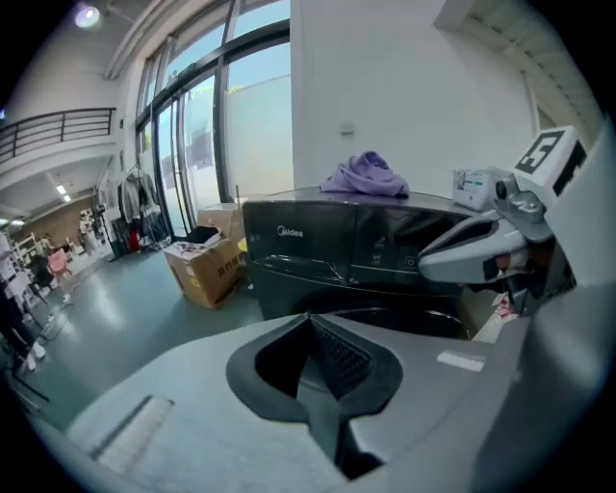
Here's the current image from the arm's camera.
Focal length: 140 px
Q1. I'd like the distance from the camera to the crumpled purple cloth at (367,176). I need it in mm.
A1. ~316 millimetres

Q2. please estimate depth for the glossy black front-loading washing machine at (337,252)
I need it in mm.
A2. ~217 millimetres

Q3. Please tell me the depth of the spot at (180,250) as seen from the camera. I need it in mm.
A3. ~875 millimetres

